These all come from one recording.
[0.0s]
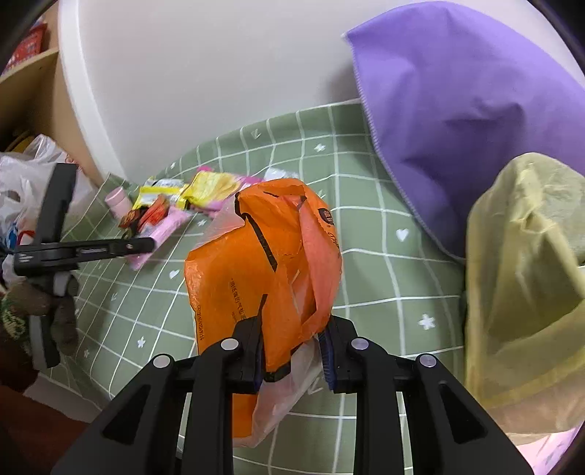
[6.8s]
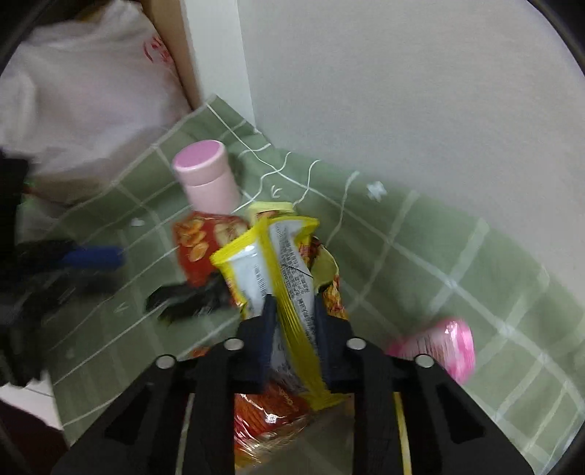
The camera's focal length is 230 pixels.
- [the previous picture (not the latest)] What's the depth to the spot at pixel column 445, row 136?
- about 19.7cm
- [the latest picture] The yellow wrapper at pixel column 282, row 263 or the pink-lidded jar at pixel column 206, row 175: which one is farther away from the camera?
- the pink-lidded jar
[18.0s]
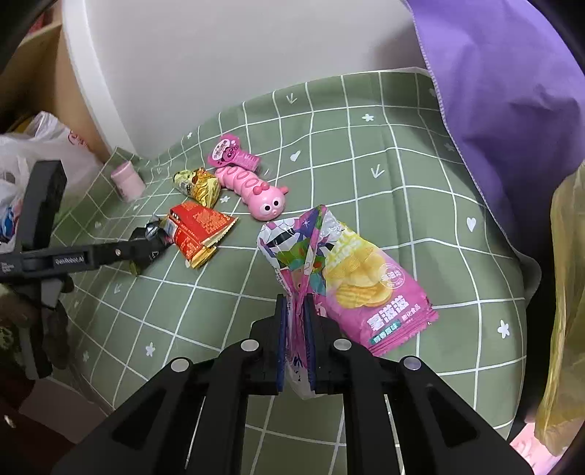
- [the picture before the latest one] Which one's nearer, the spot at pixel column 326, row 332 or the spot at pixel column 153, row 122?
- the spot at pixel column 326, row 332
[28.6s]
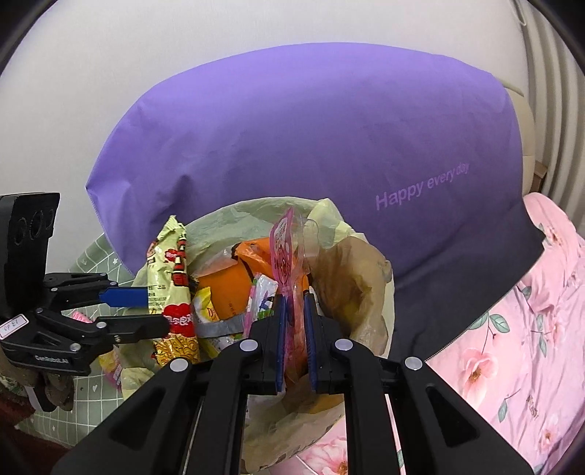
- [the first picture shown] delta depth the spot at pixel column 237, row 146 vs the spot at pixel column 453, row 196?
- about 10.8cm
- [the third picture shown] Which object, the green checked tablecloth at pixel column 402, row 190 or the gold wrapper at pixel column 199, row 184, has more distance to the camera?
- the gold wrapper
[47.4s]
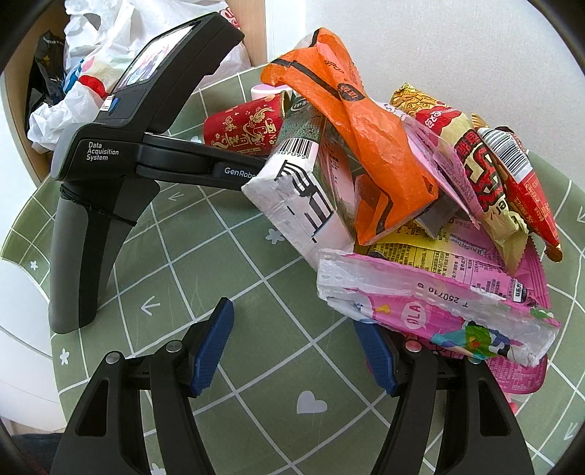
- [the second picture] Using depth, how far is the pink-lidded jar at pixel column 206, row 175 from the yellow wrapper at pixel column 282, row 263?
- about 11.2cm
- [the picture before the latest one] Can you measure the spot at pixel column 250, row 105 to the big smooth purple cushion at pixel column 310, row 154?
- about 9.8cm
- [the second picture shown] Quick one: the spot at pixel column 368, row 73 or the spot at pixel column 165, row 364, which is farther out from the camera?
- the spot at pixel column 368, row 73
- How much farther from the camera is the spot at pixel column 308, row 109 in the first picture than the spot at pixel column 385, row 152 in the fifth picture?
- 21.8cm
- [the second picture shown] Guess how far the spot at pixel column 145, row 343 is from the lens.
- about 14.2cm
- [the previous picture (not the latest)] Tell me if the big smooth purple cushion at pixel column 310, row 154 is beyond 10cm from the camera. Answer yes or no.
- yes
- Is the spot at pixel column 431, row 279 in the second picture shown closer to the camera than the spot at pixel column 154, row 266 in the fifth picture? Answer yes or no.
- yes
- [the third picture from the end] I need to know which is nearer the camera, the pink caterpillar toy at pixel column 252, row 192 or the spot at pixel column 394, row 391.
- the spot at pixel column 394, row 391
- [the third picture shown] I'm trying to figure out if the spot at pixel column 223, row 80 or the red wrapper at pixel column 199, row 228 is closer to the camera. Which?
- the red wrapper at pixel column 199, row 228
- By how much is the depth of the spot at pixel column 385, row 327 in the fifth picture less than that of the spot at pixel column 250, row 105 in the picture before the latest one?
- 14.9cm
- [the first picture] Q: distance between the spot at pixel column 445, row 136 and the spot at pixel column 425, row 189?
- about 7.2cm
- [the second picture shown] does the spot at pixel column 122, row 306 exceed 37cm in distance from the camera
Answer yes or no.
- no
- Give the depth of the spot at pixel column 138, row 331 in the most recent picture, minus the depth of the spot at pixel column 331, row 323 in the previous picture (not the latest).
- 2.0cm
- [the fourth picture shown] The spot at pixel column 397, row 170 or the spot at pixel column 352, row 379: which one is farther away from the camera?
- the spot at pixel column 397, row 170
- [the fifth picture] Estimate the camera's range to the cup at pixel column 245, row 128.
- about 16.9cm
